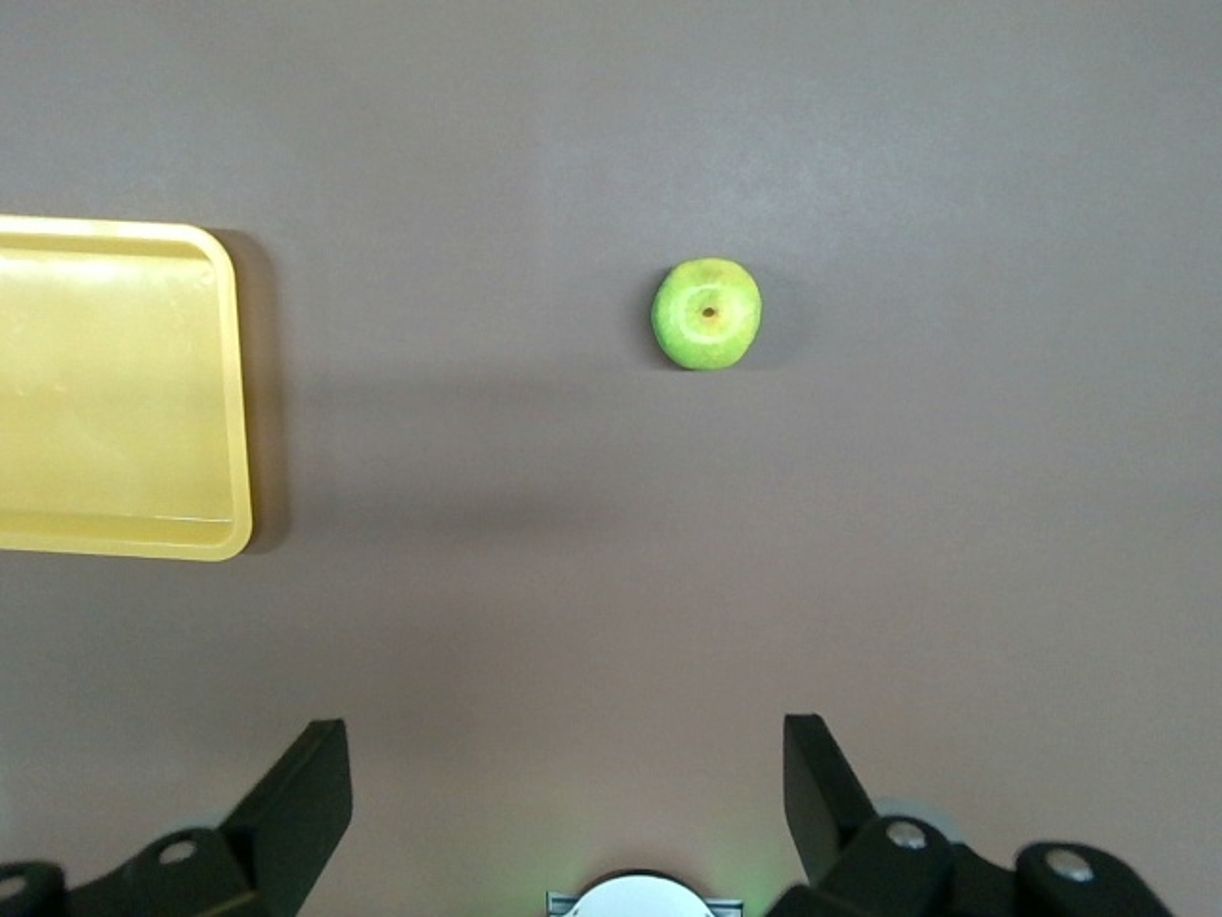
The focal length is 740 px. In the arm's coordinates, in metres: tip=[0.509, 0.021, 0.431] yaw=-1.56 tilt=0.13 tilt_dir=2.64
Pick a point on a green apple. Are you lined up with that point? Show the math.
Green apple: at (707, 304)
Spot straight below the gripper: (631, 410)
Offset right in the image: about 0.054 m
Offset up in the image: about 0.083 m
Image right, in the arm's axes = (cos(yaw), sin(yaw)) = (cos(-1.56), sin(-1.56)) = (0.011, -1.000)
Image up, in the arm's axes = (-sin(yaw), cos(yaw)) = (1.000, 0.011)
Move = offset right * image right + offset up * image up = 0.054 * (0.011, -1.000) + 0.083 * (1.000, 0.011) = (0.084, -0.053) m
Goal = tip + move = (0.509, 0.021) + (0.084, -0.053) = (0.593, -0.032) m
Distance to move = sqrt(0.084^2 + (-0.053)^2) = 0.099 m
Lined up (within 0.02 m)? 0.099 >= 0.02, so no
